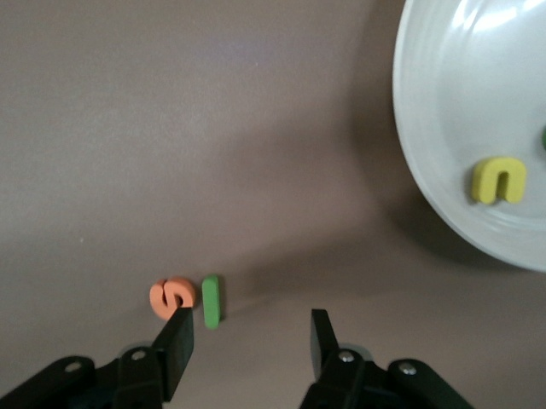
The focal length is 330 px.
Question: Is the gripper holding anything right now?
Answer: No, its black fingers are open with nothing held between them.

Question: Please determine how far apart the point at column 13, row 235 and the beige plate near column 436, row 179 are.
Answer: 9.6 inches

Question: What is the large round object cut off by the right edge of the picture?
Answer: A white plate

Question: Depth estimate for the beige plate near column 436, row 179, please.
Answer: 6.5 inches

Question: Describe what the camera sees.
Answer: Two black gripper fingers reach in from the bottom edge over a plain brownish-grey surface. An orange letter-like piece and a green bar-shaped piece lie near the left finger. Part of a white plate with a yellow piece on it shows at the upper right.

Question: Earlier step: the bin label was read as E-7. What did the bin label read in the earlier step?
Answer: E-7

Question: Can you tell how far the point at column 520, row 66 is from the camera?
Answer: 6.5 inches

